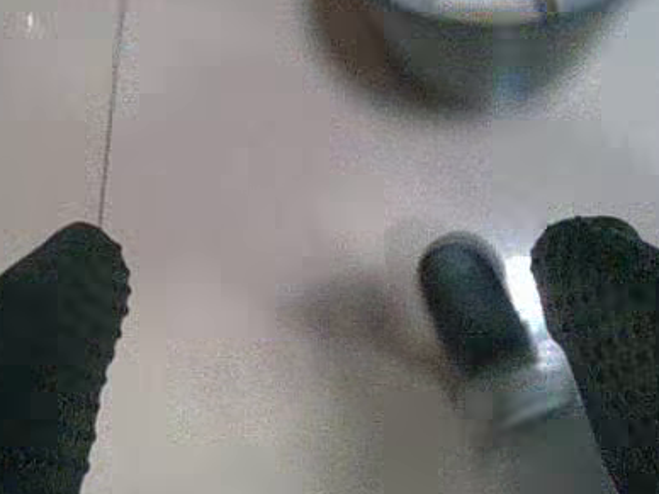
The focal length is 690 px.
Question: which one is more distant pixel <46, 247> or pixel <350, 476>
Options: pixel <350, 476> | pixel <46, 247>
Answer: pixel <350, 476>

Question: Estimate the true distance between pixel <185, 197> and pixel <118, 90>.
Options: 5in | 2in | 1in | 3in
Answer: 5in

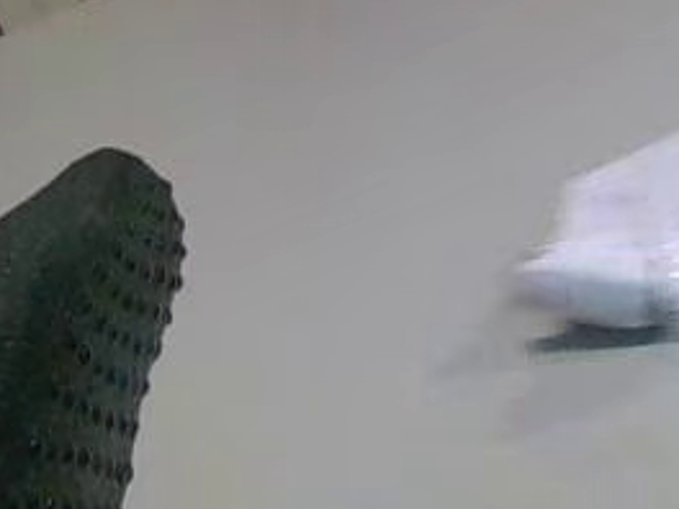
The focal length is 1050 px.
Question: which one is more distant pixel <644, 415> or pixel <641, 158>
Options: pixel <641, 158> | pixel <644, 415>
Answer: pixel <641, 158>

Question: Estimate the true distance between pixel <595, 307> and pixel <73, 240>.
Options: 7in | 13in
Answer: 7in

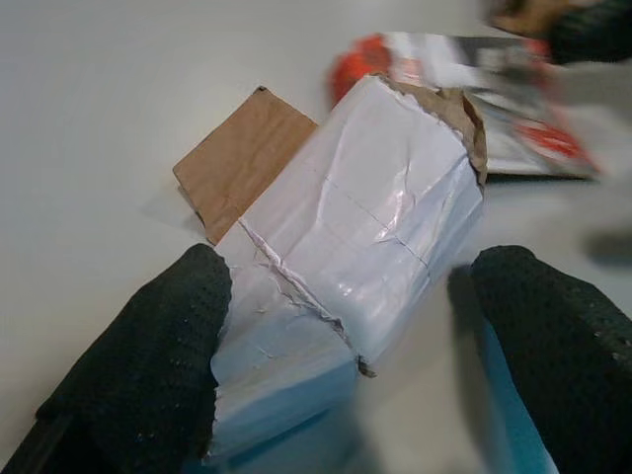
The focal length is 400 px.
Question: which one is more distant pixel <112, 400> or pixel <368, 186>
Options: pixel <368, 186> | pixel <112, 400>
Answer: pixel <368, 186>

Question: Estimate the true distance between the crumpled white paper box near <347, 247> and pixel <112, 400>.
Options: 1in | 2in
Answer: 2in

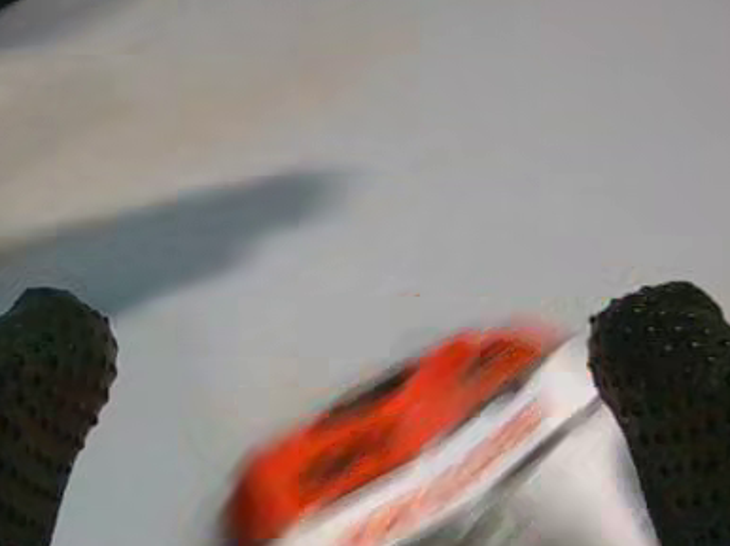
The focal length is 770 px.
Question: which one is more distant pixel <371, 378> or the wrapper near <451, 514>
Options: pixel <371, 378> | the wrapper near <451, 514>
Answer: pixel <371, 378>

Question: Estimate the true distance between the wrapper near <451, 514> and pixel <651, 314>.
Options: 3in | 2in | 4in
Answer: 2in

